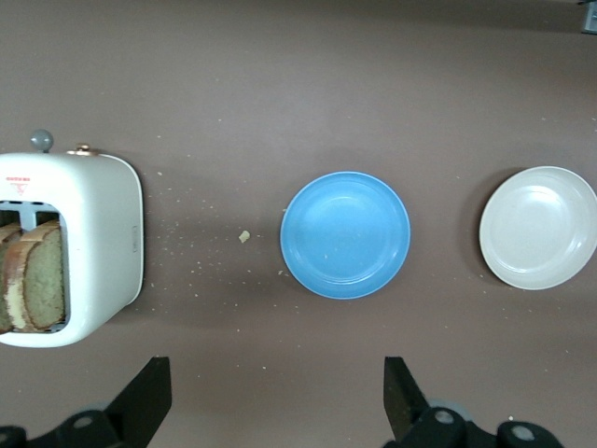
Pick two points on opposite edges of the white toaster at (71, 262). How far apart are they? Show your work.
Physical span: about 22.4 cm
Edges: (71, 151), (71, 343)
Apparent span = 343 - 151 = 192 px
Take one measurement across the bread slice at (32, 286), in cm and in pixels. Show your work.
Physical span: about 10.2 cm
Edges: (30, 231), (35, 331)
Apparent span = sqrt((35 - 30)^2 + (331 - 231)^2) = 100 px
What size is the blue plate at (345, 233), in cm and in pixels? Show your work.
Physical span: about 19.9 cm
Edges: (281, 235), (409, 235)
Apparent span = 409 - 281 = 128 px
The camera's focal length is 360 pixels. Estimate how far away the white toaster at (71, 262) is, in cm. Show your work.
Distance = focal length * physical span / apparent span = 360 * 22.4 / 192 = 42.0 cm
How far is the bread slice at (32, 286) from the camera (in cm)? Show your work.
Distance = focal length * physical span / apparent span = 360 * 10.2 / 100 = 36.7 cm
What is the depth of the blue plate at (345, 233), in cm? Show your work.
Distance = focal length * physical span / apparent span = 360 * 19.9 / 128 = 56.0 cm
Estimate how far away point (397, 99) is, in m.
0.547
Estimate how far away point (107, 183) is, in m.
0.440
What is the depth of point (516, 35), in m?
0.541
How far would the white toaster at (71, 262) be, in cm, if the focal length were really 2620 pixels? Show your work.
Distance = focal length * physical span / apparent span = 2620 * 22.4 / 192 = 305.7 cm
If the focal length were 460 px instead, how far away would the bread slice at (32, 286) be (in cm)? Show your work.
Distance = focal length * physical span / apparent span = 460 * 10.2 / 100 = 46.9 cm
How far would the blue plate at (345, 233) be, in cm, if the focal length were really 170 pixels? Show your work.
Distance = focal length * physical span / apparent span = 170 * 19.9 / 128 = 26.4 cm
